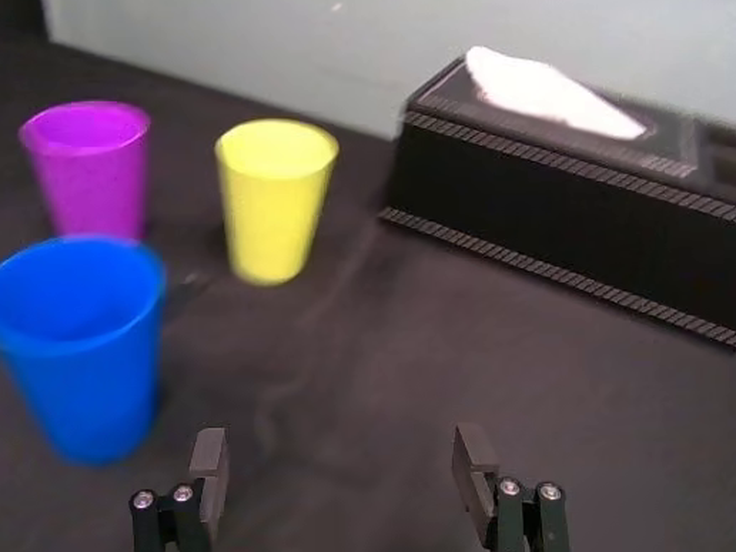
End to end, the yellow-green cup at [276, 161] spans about 0.099 metres.
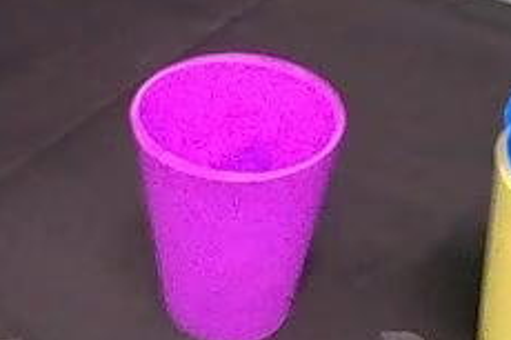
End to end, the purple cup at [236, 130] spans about 0.094 metres.
